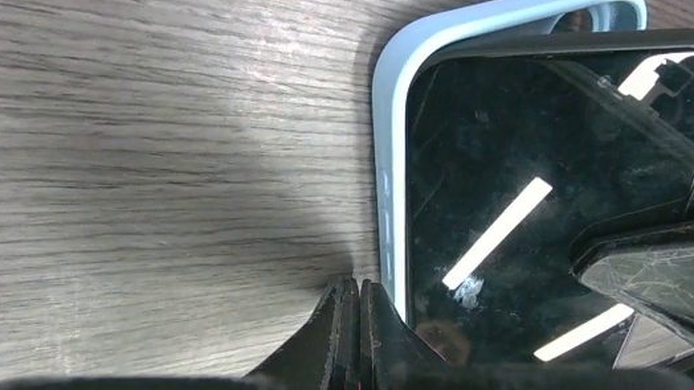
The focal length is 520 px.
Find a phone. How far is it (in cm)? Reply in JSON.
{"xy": [556, 140], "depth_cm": 12.4}
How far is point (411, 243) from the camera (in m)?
0.14
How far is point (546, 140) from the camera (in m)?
0.12
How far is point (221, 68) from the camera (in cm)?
9.7
